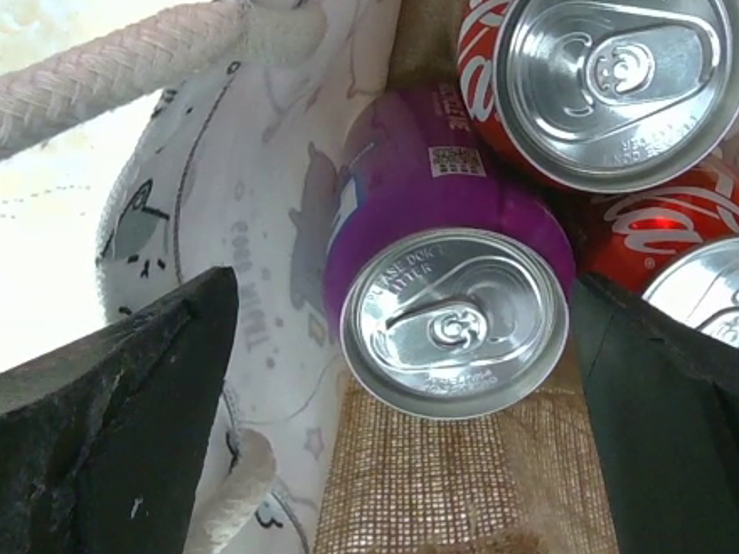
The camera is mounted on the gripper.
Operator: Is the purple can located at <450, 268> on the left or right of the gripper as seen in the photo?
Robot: Going by the photo, right.
